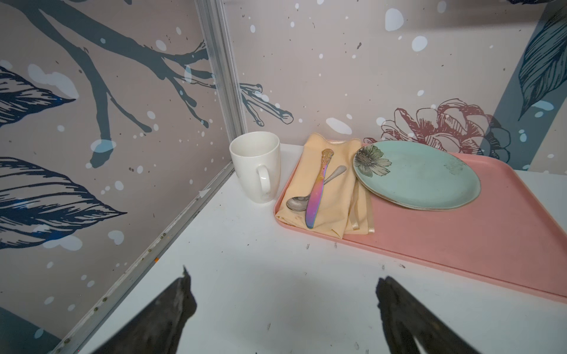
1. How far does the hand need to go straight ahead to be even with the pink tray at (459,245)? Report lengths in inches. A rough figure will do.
5
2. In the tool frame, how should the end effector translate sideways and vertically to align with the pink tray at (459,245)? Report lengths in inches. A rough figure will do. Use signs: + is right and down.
9, 4
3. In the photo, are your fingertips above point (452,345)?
Yes.
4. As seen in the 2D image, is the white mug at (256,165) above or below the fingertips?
Above.
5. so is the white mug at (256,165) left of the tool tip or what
Yes.
